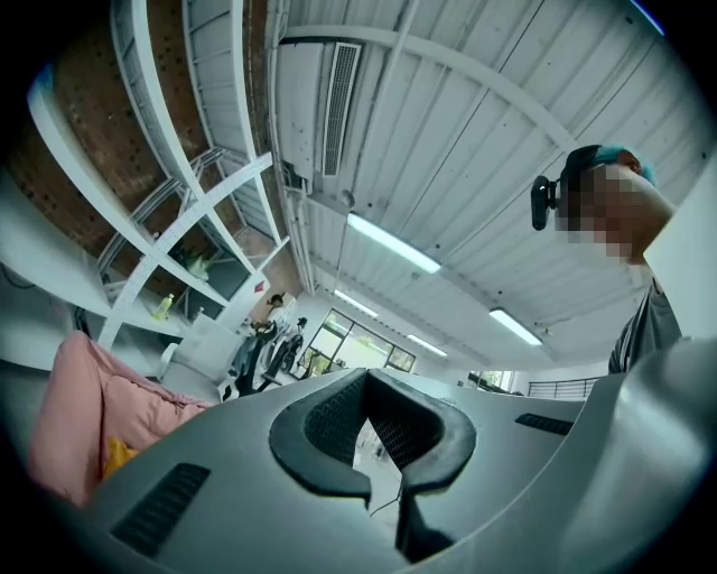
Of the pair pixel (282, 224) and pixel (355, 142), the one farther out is pixel (282, 224).
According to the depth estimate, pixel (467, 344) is 393 cm from the camera.
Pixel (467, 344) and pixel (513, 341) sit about 128 cm from each other.
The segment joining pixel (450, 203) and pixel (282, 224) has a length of 264 cm.
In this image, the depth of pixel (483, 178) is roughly 121 cm.
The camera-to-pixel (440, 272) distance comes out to 223 cm.
